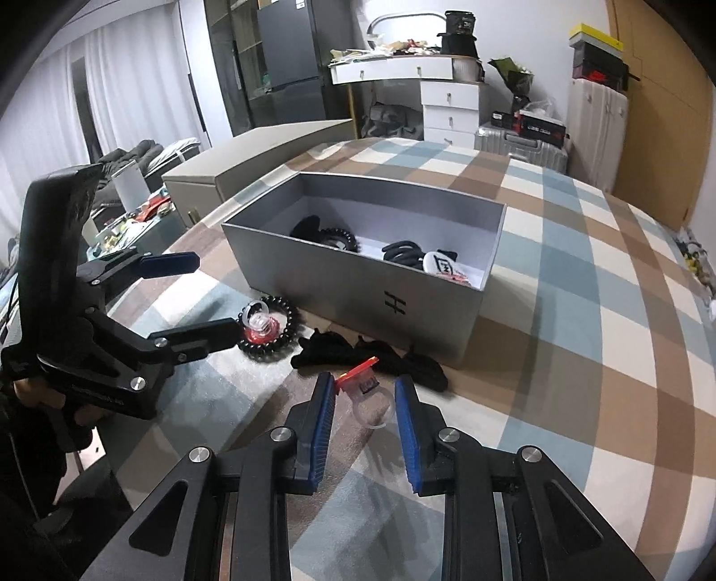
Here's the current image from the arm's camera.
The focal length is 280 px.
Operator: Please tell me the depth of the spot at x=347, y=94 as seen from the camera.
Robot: In this image, the depth of the spot at x=347, y=94 is roughly 1.520 metres.
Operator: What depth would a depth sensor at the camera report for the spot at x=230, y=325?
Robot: Measured from the camera, the spot at x=230, y=325 is 0.136 metres away.
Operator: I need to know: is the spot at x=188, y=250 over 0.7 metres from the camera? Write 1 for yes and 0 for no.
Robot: 0
